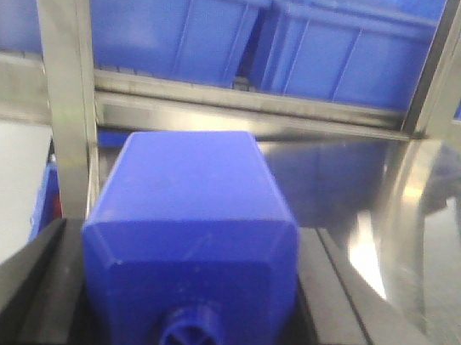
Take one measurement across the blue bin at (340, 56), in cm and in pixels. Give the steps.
True size ≈ 16.4 cm
Edge pixels: (335, 100), (348, 3)
Size in pixels = √((348 - 335)² + (100 - 3)²) = 98 px
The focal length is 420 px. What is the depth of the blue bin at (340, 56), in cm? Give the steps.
Distance from the camera = focal length · true size / size in pixels = 420 · 16.4 / 98 = 70.3 cm
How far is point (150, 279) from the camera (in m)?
0.08
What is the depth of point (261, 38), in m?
0.77
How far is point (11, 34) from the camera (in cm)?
62.8
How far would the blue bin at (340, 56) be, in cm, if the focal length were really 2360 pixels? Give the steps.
Distance from the camera = focal length · true size / size in pixels = 2360 · 16.4 / 98 = 394.9 cm
